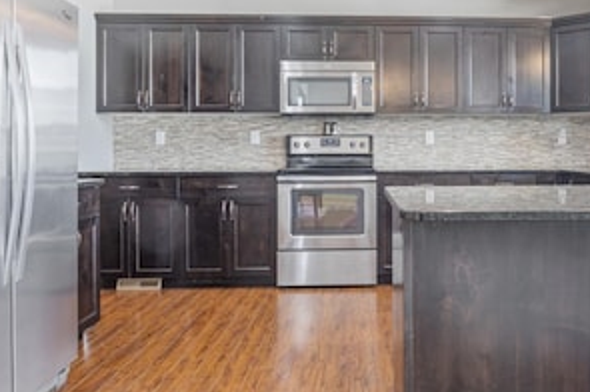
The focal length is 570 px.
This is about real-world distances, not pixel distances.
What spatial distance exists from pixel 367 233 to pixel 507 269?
2656mm

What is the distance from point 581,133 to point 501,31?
1.23m

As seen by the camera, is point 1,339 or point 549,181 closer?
point 1,339

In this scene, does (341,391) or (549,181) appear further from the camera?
(549,181)

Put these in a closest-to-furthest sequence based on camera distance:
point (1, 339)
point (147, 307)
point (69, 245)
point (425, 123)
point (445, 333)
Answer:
1. point (445, 333)
2. point (1, 339)
3. point (69, 245)
4. point (147, 307)
5. point (425, 123)

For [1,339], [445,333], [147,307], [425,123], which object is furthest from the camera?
[425,123]

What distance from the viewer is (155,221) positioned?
4.68m

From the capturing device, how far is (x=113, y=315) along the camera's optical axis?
400 cm

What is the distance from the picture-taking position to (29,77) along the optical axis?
2308 mm

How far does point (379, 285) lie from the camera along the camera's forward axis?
4.53m

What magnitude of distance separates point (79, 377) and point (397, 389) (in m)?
1.54

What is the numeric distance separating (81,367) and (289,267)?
71.0 inches

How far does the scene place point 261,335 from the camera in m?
3.43

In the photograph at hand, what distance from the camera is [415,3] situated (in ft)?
16.3

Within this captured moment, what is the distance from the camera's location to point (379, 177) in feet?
14.9

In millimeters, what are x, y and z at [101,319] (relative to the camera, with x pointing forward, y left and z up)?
(3903, 1167, -749)

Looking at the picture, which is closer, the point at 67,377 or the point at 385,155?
the point at 67,377

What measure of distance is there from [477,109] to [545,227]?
120 inches

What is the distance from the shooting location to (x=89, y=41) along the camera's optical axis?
4.80 m

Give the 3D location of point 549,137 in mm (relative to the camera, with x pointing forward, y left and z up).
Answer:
(4903, -2331, 536)

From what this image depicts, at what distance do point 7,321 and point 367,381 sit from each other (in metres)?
1.45

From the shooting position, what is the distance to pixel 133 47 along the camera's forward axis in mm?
4874

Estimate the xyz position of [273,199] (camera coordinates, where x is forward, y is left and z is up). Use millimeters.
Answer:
(4581, 139, -11)
